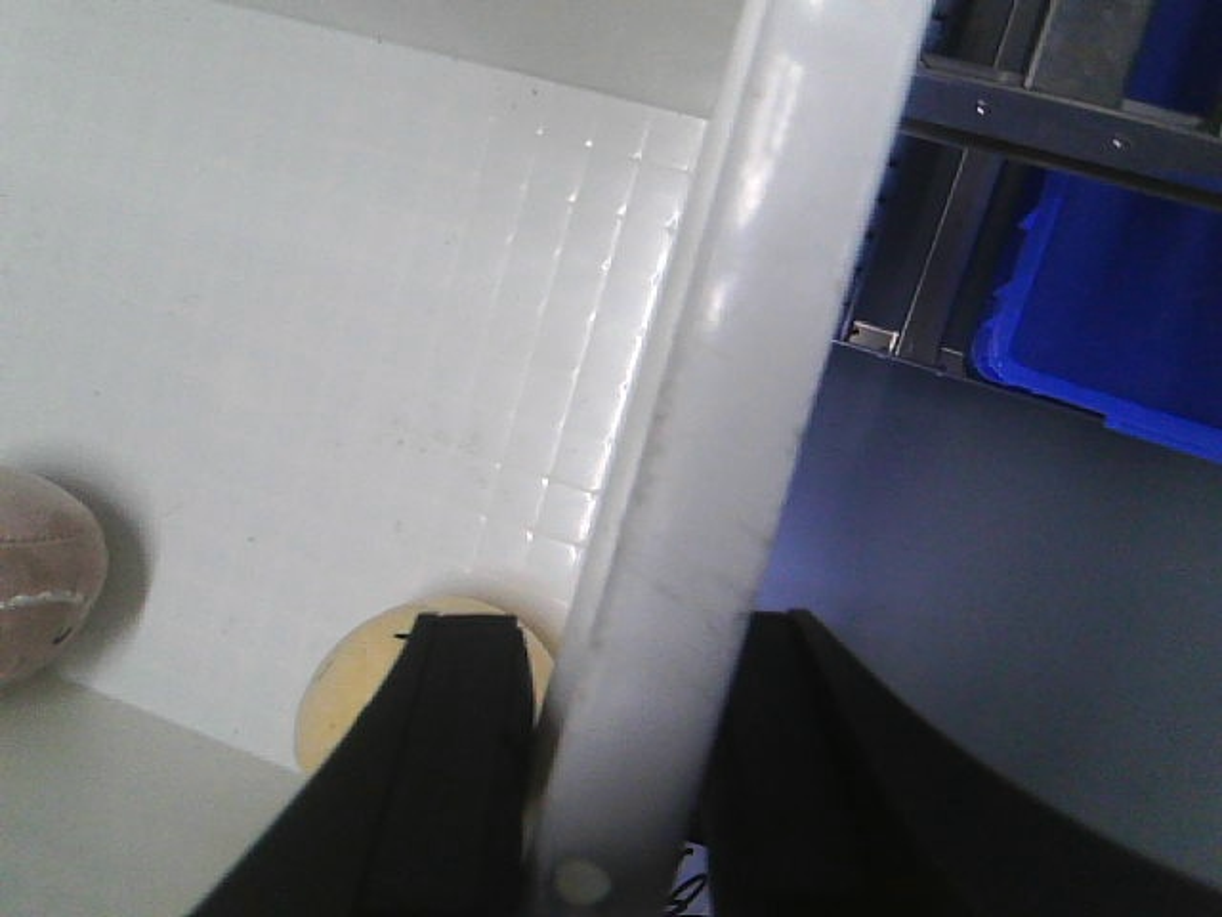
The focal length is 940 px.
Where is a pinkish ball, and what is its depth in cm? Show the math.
Pixel: (52, 549)
Edge pixels: (53, 484), (53, 658)
Apparent size = 658 - 484 = 174 px
Real size ≈ 6.0 cm
Distance = focal length · real size / apparent size = 940 · 6.0 / 174 = 32.4 cm
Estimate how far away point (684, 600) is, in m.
0.082
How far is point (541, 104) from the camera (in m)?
0.321
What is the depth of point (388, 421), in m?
0.335
